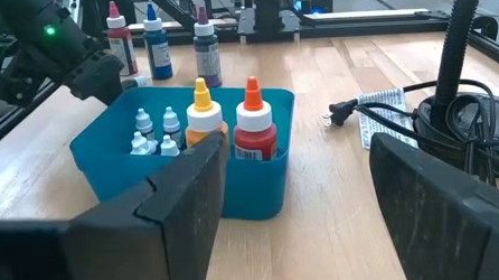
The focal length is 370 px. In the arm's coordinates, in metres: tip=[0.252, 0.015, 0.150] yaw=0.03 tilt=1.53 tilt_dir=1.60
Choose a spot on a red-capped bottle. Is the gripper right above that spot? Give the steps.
Red-capped bottle: pixel (254, 131)
Where the gripper would land: below the picture
Gap right in the picture ≈ -0.022 m
Gap up in the picture ≈ 0.147 m
Picture right, in the arm's axes = (cos(yaw), sin(yaw)) = (cos(0.03), sin(0.03)) = (1.000, 0.030)
Picture up, in the arm's axes = (-sin(yaw), cos(yaw)) = (-0.030, 1.000)
Move = gap right · picture right + gap up · picture up = -0.022 · (1.000, 0.030) + 0.147 · (-0.030, 1.000) = (-0.026, 0.146) m
Goal = tip + move = (0.252, 0.015) + (-0.026, 0.146) = (0.226, 0.161) m
Length of the move = √((-0.026)² + 0.146²) = 0.148 m
Lined up (within 0.02 m)? 0.148 ≥ 0.02, so no
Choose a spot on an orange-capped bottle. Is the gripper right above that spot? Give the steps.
Orange-capped bottle: pixel (204, 114)
Where the gripper would land: below the picture
Gap right in the picture ≈ -0.058 m
Gap up in the picture ≈ 0.154 m
Picture right, in the arm's axes = (cos(yaw), sin(yaw)) = (cos(0.03), sin(0.03)) = (1.000, 0.030)
Picture up, in the arm's axes = (-sin(yaw), cos(yaw)) = (-0.030, 1.000)
Move = gap right · picture right + gap up · picture up = -0.058 · (1.000, 0.030) + 0.154 · (-0.030, 1.000) = (-0.063, 0.152) m
Goal = tip + move = (0.252, 0.015) + (-0.063, 0.152) = (0.189, 0.167) m
Length of the move = √((-0.063)² + 0.152²) = 0.165 m
Lined up (within 0.02 m)? 0.165 ≥ 0.02, so no
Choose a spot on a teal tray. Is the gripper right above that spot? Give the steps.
Teal tray: pixel (112, 169)
Where the gripper would land: below the picture
Gap right in the picture ≈ -0.135 m
Gap up in the picture ≈ 0.147 m
Picture right, in the arm's axes = (cos(yaw), sin(yaw)) = (cos(0.03), sin(0.03)) = (1.000, 0.030)
Picture up, in the arm's axes = (-sin(yaw), cos(yaw)) = (-0.030, 1.000)
Move = gap right · picture right + gap up · picture up = -0.135 · (1.000, 0.030) + 0.147 · (-0.030, 1.000) = (-0.139, 0.143) m
Goal = tip + move = (0.252, 0.015) + (-0.139, 0.143) = (0.113, 0.158) m
Length of the move = √((-0.139)² + 0.143²) = 0.199 m
Lined up (within 0.02 m)? 0.199 ≥ 0.02, so no
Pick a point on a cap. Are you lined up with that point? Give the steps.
Cap: pixel (169, 142)
Where the gripper would land: below the picture
Gap right in the picture ≈ -0.108 m
Gap up in the picture ≈ 0.212 m
Picture right, in the arm's axes = (cos(yaw), sin(yaw)) = (cos(0.03), sin(0.03)) = (1.000, 0.030)
Picture up, in the arm's axes = (-sin(yaw), cos(yaw)) = (-0.030, 1.000)
Move = gap right · picture right + gap up · picture up = -0.108 · (1.000, 0.030) + 0.212 · (-0.030, 1.000) = (-0.114, 0.209) m
Goal = tip + move = (0.252, 0.015) + (-0.114, 0.209) = (0.138, 0.224) m
Length of the move = √((-0.114)² + 0.209²) = 0.238 m
Lined up (within 0.02 m)? 0.238 ≥ 0.02, so no
